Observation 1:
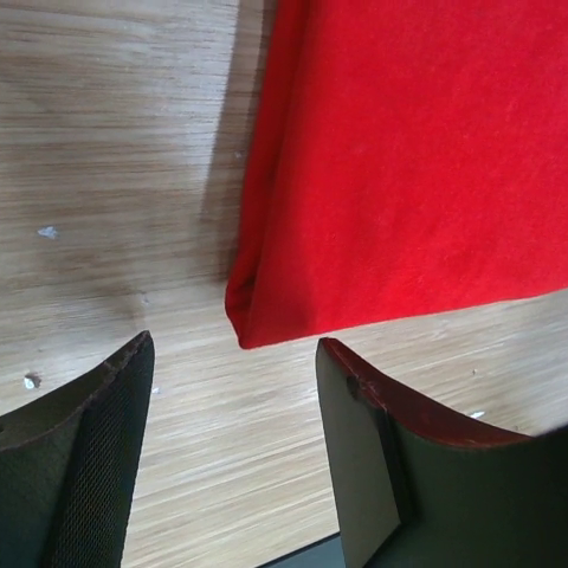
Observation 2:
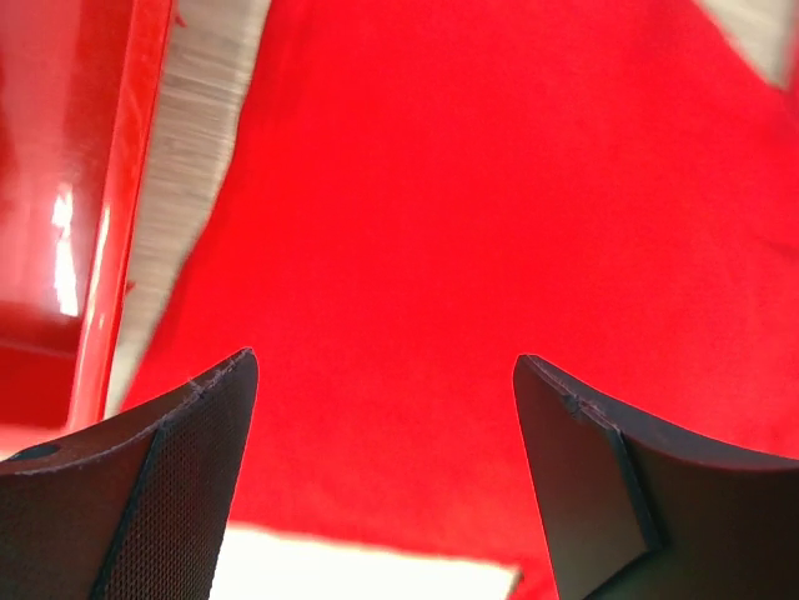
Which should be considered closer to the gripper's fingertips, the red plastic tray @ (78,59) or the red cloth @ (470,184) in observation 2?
The red cloth.
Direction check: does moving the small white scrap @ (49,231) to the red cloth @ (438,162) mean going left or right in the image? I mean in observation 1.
Right.
